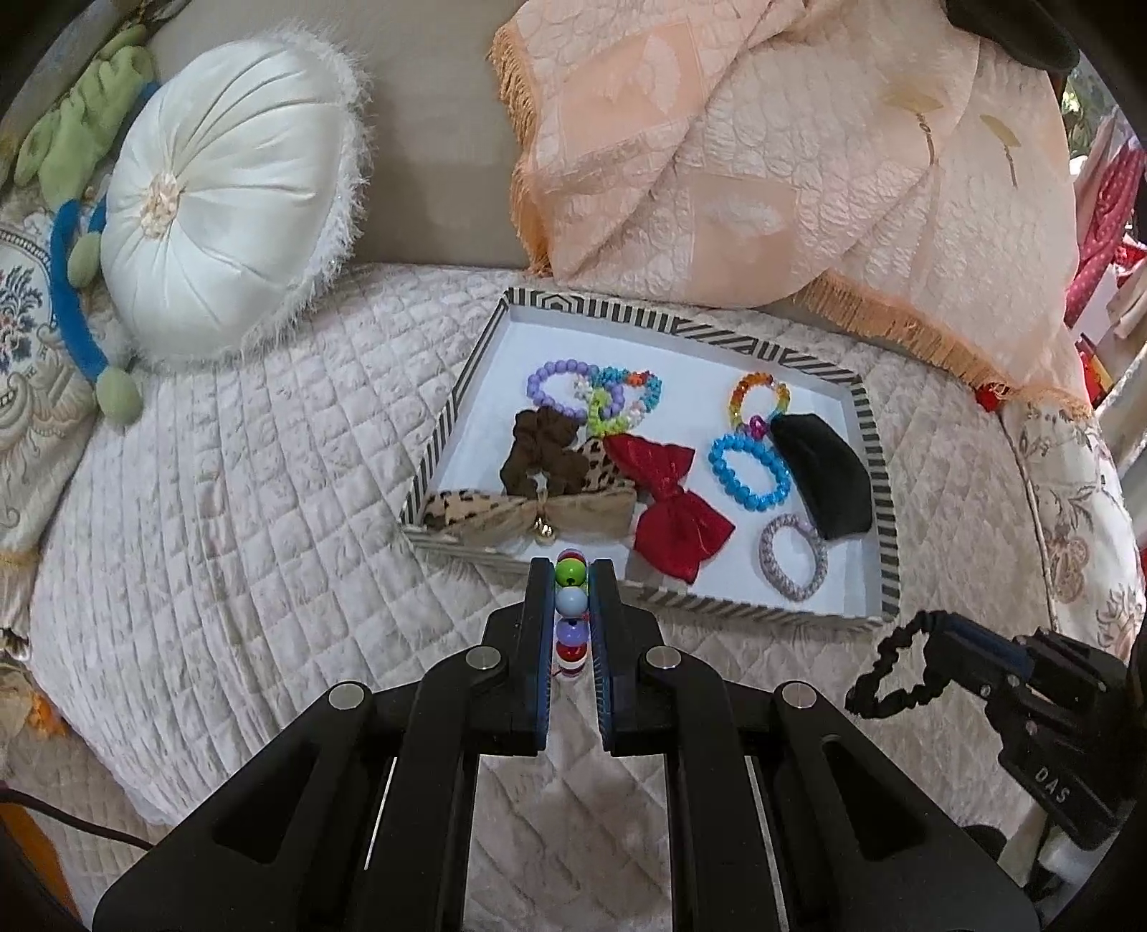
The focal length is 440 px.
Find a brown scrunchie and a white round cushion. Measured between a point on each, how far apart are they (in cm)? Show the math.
Brown scrunchie: pixel (543, 431), depth ≈ 29.4 cm
White round cushion: pixel (264, 192), depth ≈ 25.6 cm
Offset across the image ≈ 32.3 cm
Depth offset = 29.4 - 25.6 = 3.8 cm
Straight-line distance = √(offset across the image² + depth offset²) = √(32.3² + 3.8²) = 32.5 cm
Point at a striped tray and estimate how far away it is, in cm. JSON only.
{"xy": [531, 328], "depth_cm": 37.5}
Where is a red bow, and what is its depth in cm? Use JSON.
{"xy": [682, 532], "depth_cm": 25.8}
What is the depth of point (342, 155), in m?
0.29
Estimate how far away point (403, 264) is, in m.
0.47
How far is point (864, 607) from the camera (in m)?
0.26
